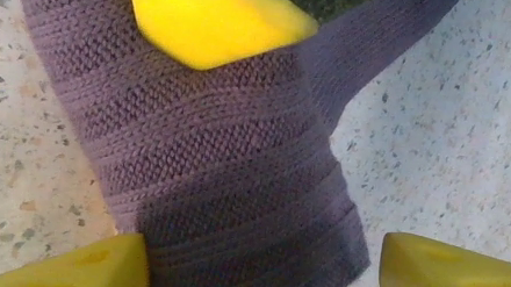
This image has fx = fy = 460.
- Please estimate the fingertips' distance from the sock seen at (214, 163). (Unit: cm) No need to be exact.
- Around 2cm, I'd say.
